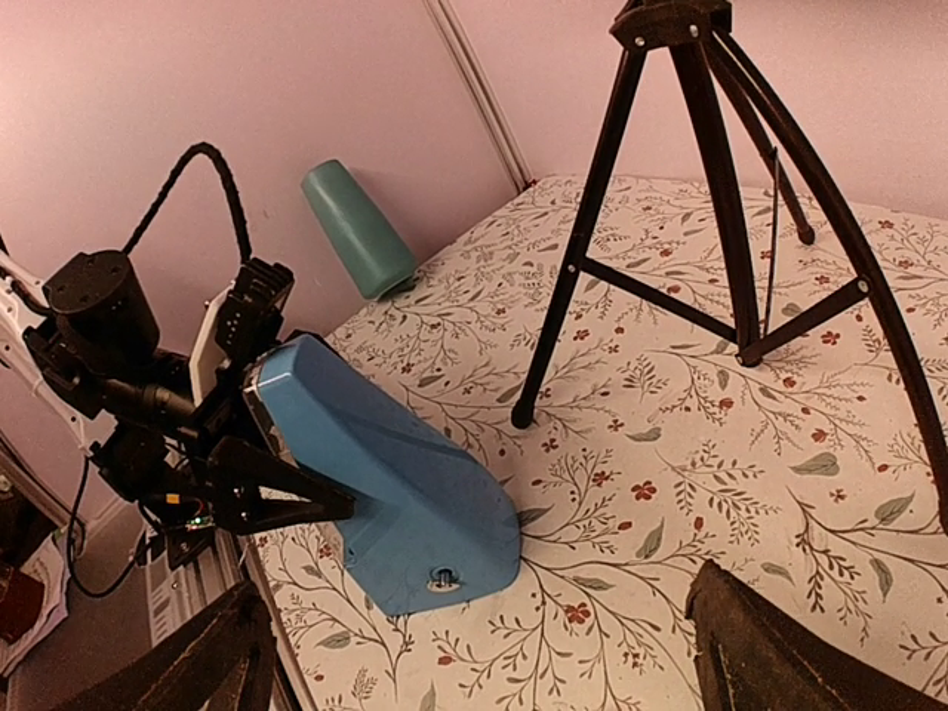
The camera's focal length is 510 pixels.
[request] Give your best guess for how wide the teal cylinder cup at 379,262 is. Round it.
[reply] 8cm.
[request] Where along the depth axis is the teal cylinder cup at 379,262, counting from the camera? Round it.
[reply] 70cm.
